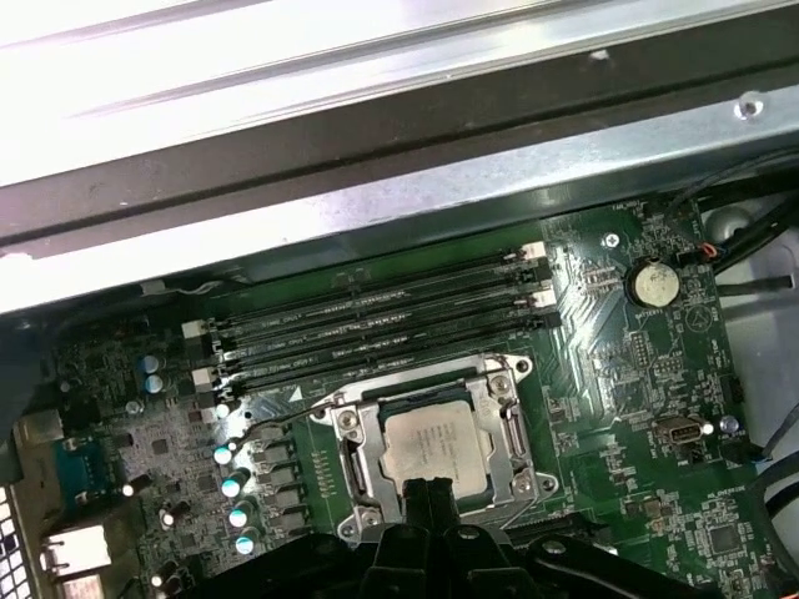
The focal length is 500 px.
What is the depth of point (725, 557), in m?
0.23
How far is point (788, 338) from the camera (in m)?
0.24
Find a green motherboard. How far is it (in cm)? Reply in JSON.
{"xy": [594, 296], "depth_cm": 22.7}
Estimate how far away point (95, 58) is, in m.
0.24
